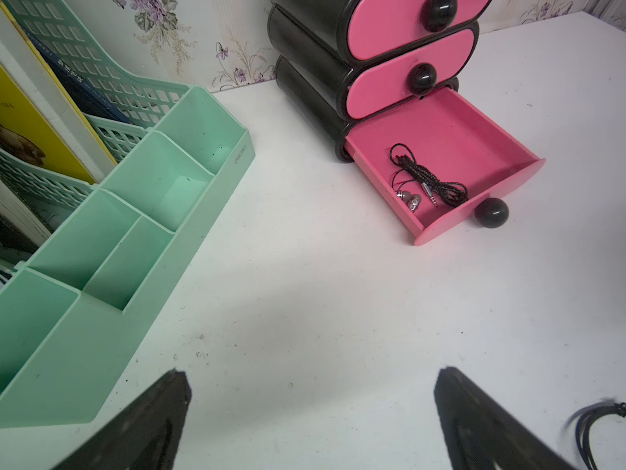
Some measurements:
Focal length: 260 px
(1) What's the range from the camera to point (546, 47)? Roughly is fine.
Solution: approximately 19 in
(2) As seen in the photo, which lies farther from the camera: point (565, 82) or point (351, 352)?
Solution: point (565, 82)
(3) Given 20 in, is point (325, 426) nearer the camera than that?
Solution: yes
